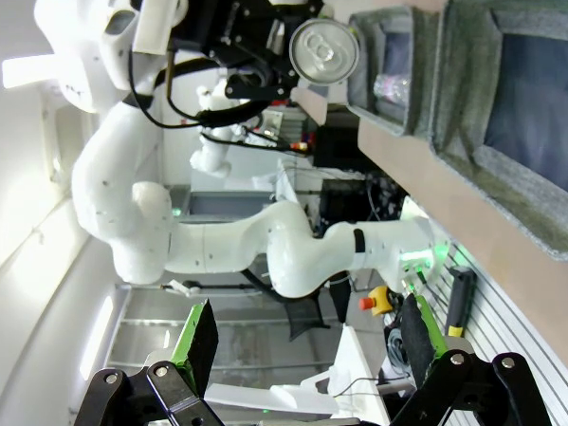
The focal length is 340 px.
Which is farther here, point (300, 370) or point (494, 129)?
point (300, 370)

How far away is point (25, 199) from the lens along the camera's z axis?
1.870 metres

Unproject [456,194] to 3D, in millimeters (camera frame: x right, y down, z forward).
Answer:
(264, -29, 489)

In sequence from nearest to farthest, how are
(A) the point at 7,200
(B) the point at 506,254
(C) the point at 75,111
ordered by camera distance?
(B) the point at 506,254
(A) the point at 7,200
(C) the point at 75,111

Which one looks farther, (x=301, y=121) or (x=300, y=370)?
(x=300, y=370)

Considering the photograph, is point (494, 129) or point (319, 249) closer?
point (494, 129)

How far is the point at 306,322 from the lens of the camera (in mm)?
2713

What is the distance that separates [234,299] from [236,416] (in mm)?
1604

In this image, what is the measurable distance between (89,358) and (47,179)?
157.7 centimetres

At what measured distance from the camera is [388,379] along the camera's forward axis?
3.337 ft

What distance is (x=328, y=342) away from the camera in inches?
129.80

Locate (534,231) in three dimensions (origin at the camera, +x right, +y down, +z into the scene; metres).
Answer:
(0.224, 0.016, 0.254)

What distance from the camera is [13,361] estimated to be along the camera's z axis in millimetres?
1500

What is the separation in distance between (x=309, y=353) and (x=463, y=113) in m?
3.133

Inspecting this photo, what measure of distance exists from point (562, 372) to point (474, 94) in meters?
0.442

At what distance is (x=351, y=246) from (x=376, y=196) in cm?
219.6

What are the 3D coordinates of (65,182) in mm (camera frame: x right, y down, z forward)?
(-1786, -252, 2463)

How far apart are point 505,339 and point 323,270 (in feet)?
1.313

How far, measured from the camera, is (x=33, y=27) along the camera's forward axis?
1.779 metres

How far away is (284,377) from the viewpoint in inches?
116.30

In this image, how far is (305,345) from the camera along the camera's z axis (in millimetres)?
3246

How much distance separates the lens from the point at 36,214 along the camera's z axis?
201.0 centimetres

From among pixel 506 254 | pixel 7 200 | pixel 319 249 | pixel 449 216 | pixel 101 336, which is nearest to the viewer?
pixel 506 254
